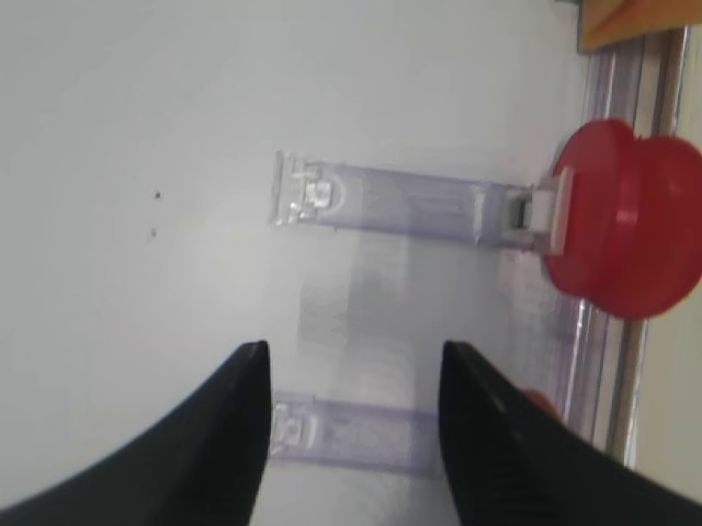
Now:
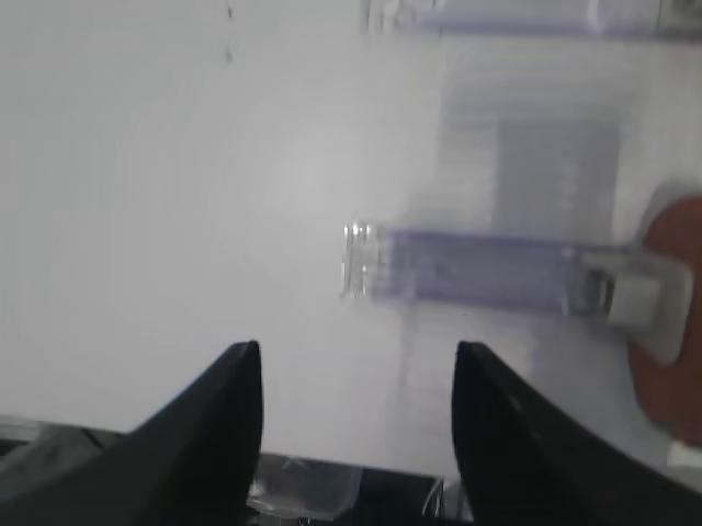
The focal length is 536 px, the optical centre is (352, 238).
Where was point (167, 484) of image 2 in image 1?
on the gripper
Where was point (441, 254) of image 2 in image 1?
[332, 416]
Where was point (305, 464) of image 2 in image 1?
out of view
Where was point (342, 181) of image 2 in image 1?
hidden
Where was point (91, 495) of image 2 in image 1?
on the gripper
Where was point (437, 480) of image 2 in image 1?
out of view
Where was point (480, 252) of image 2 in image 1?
[365, 414]
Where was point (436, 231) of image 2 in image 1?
[328, 395]
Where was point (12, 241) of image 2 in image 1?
out of view
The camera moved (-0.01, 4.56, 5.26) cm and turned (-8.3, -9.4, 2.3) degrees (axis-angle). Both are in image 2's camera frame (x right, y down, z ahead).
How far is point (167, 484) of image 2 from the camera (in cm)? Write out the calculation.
Same point in image 1: it moves with the camera, so can't triangulate
Estimated depth ≈ 6.6 cm
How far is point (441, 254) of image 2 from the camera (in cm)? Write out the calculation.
Same point in image 1: (332, 416)
Lens distortion: small
Without the rotation = (332, 416) rotated by (8.3, 9.4, -2.3) degrees = (425, 333)
Disparity in y = 333 - 254 = 79 px
Pixels from centre = 333 - 238 = 95 px
Depth = (focal length * move down - pixels from centre * move ahead) / disparity = (536 * 4.56 - 95 * 5.26) / 79 = (2444.16 - 499.7) / 79 = 1944.46 / 79 = 24.6 cm
